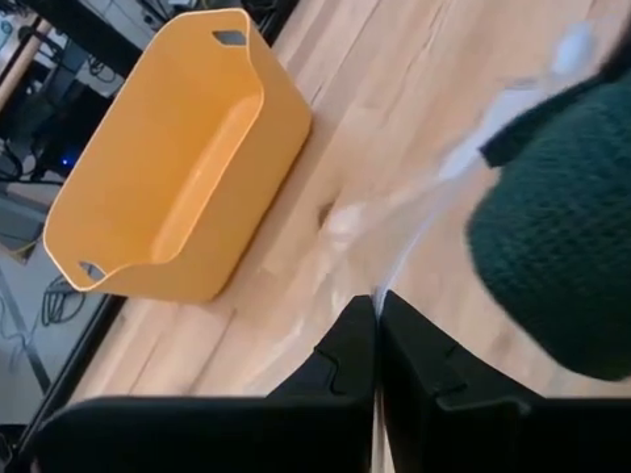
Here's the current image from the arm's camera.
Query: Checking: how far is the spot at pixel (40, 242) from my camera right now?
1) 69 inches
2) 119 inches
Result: 2)
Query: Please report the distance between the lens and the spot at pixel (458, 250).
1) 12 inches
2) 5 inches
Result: 1)
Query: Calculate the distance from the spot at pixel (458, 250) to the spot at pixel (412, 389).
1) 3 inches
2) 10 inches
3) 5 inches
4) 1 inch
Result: 2)
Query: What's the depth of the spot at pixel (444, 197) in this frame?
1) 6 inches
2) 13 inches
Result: 2)
